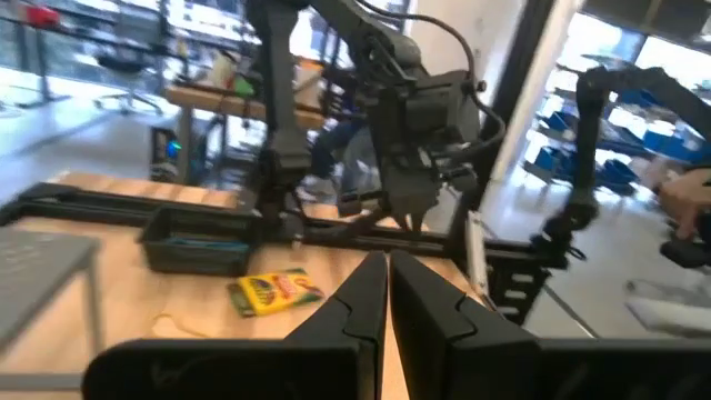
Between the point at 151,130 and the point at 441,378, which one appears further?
the point at 151,130

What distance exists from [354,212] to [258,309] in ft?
0.572

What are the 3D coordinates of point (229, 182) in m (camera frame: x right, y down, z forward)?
(-0.930, -0.151, 2.603)

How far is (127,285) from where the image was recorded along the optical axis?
18.08 inches

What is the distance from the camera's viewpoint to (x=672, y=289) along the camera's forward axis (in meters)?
2.797

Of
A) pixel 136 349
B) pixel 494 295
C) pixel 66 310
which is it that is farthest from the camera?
pixel 494 295

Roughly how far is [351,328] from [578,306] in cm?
278.1

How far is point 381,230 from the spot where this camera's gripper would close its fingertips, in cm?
62.0

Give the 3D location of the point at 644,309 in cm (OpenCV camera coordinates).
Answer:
(66.3, 24.5, 82.1)

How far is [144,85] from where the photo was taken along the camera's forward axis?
12.405ft

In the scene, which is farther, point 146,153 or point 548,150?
point 548,150

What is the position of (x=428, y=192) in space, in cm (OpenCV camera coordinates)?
(8.1, -1.2, 41.3)

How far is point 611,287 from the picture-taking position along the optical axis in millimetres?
2710

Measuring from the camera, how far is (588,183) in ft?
2.324

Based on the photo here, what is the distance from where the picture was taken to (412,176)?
0.424 m

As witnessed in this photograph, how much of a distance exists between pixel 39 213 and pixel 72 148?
113.03 inches

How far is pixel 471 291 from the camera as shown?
2.048ft

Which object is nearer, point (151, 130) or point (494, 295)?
point (494, 295)

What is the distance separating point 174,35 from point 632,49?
471.6 cm

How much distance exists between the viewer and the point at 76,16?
3.446 m

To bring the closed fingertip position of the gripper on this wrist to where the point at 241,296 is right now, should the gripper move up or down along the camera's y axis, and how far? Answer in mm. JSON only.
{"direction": "down", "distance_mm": 105}

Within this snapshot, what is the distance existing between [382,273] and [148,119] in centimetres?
448.7

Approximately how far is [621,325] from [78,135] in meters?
4.358

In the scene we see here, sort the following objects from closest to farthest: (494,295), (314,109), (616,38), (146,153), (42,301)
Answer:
(42,301)
(494,295)
(314,109)
(146,153)
(616,38)

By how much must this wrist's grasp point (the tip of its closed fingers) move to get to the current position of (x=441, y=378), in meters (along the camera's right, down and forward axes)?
(0.005, 0.012, -0.047)

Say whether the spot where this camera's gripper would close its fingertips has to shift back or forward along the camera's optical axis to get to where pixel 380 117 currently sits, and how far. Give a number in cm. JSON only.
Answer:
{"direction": "forward", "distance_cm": 31.4}

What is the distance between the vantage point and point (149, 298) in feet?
1.461
